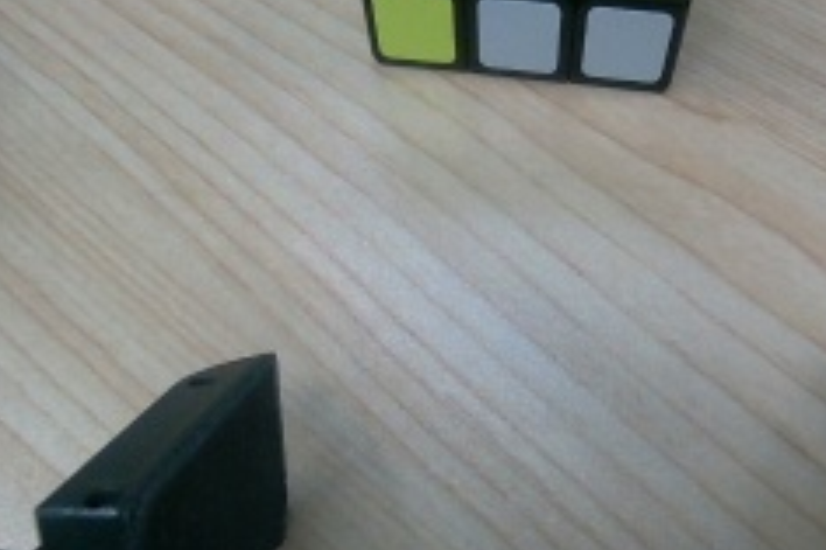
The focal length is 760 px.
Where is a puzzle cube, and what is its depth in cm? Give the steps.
Position in the image: (572, 15)
Edge pixels: (369, 21), (684, 21)
Size in the image = 684 - 369 = 315 px
Real size: about 5.5 cm
Distance from the camera = focal length * real size / size in the image = 760 * 5.5 / 315 = 13.3 cm
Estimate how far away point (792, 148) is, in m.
0.133
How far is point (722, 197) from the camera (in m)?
0.127
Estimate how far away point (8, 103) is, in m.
0.139
